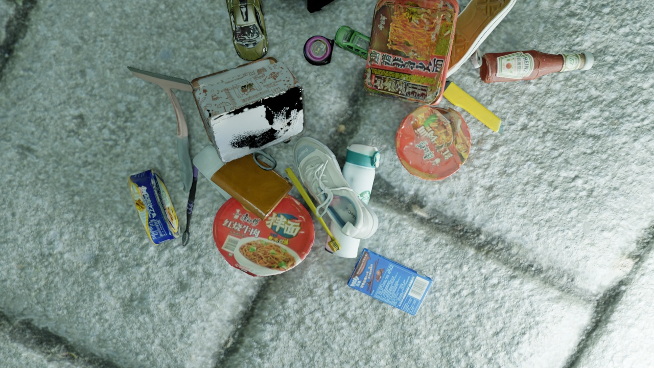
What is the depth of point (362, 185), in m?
0.90
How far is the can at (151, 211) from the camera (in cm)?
93.7
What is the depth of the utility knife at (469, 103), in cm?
93.8
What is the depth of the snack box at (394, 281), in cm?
97.6
